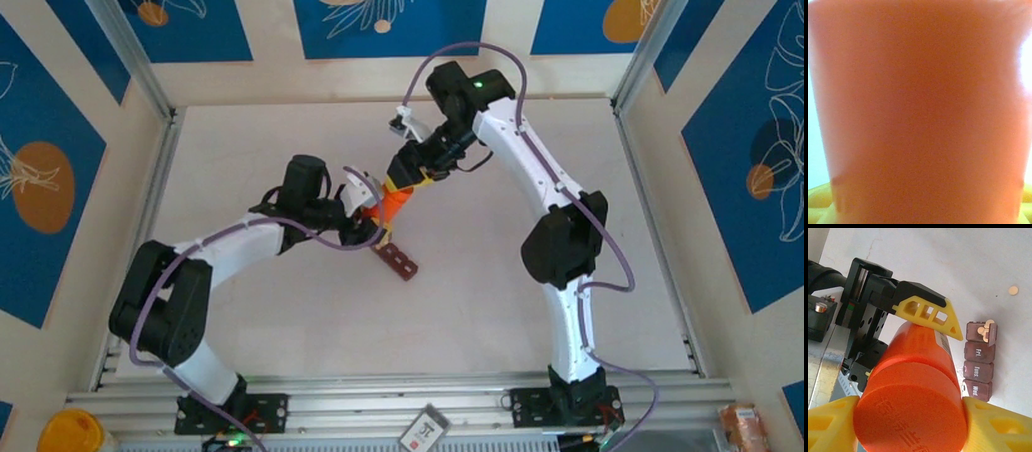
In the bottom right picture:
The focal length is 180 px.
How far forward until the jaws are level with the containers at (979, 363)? 15 cm
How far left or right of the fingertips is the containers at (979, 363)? Right: 10 cm
